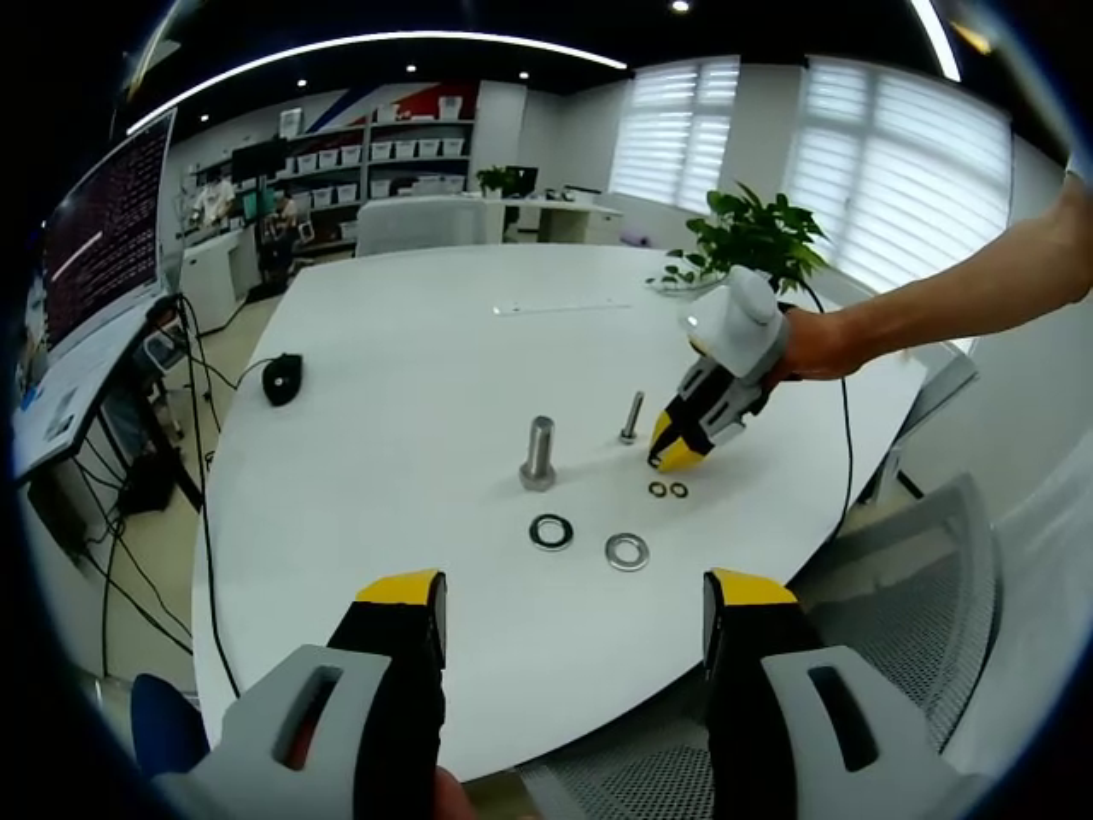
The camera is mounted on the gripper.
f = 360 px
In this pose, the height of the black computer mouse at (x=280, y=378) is 3 cm.
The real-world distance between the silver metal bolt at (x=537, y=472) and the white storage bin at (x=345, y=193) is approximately 470 cm.
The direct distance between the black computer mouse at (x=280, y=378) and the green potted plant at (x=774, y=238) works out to 108 cm.
